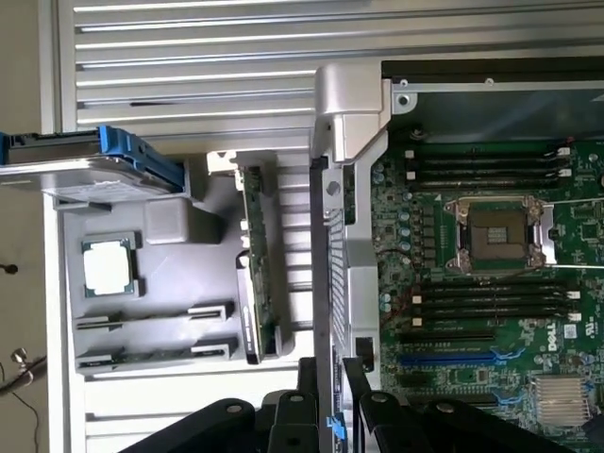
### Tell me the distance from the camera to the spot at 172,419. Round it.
It's 37 centimeters away.

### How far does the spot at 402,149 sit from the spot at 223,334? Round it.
25 centimeters or so.

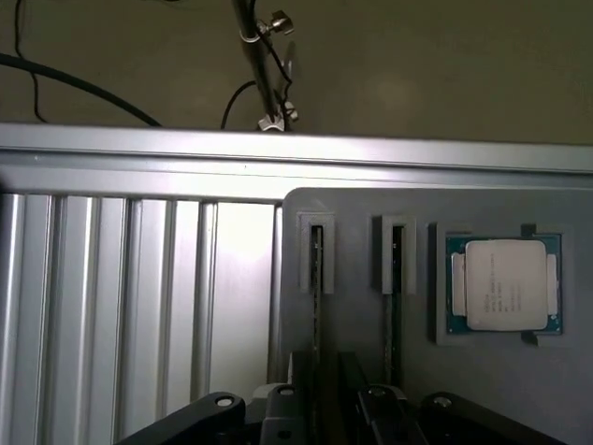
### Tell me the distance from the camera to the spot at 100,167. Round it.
It's 20 centimeters away.

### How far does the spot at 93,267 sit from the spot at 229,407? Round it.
14 centimeters or so.

